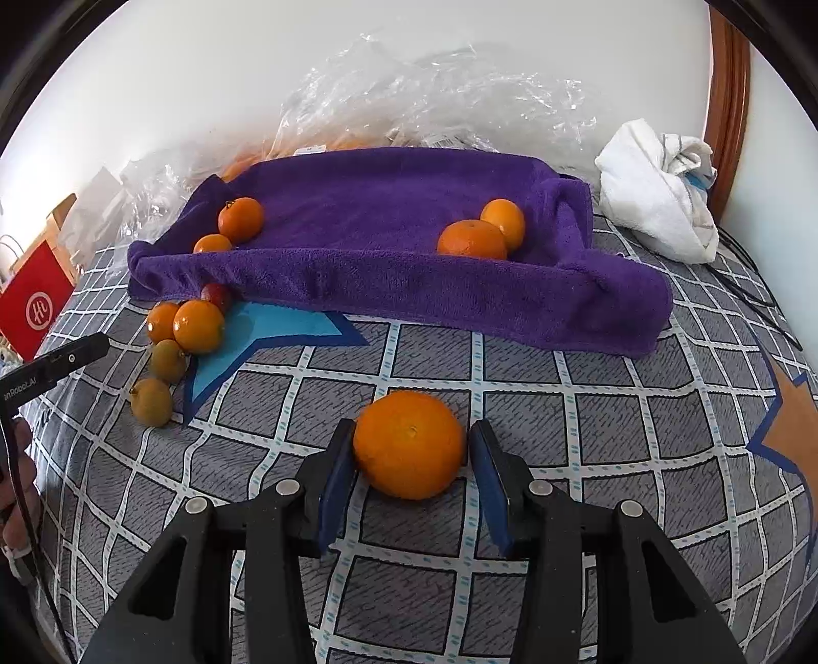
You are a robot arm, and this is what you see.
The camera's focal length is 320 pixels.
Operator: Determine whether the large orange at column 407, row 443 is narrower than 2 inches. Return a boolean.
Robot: true
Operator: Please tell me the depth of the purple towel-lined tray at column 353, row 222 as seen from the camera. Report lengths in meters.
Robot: 0.235
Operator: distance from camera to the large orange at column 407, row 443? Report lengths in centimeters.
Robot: 9.8
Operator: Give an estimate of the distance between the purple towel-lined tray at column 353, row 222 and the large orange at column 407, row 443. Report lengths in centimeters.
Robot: 19.6
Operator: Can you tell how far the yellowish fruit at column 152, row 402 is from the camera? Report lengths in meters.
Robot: 0.119
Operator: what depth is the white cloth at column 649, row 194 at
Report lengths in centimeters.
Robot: 18.5
